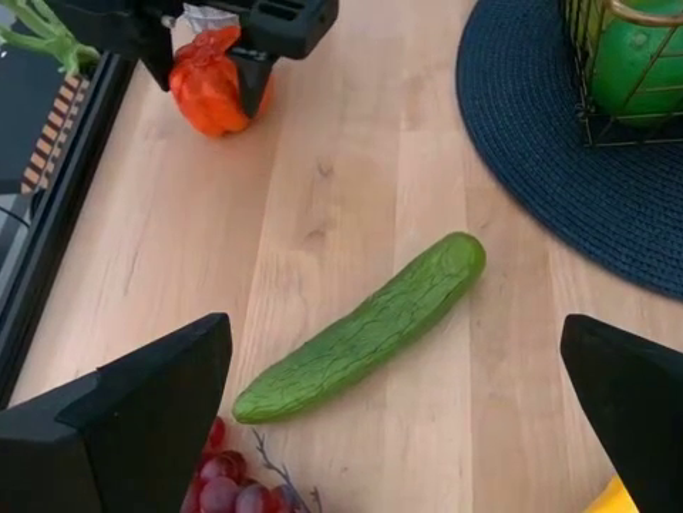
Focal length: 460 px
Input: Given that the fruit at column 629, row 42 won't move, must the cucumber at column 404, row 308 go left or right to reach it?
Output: Right
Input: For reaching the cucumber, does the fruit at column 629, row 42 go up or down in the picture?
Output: Down
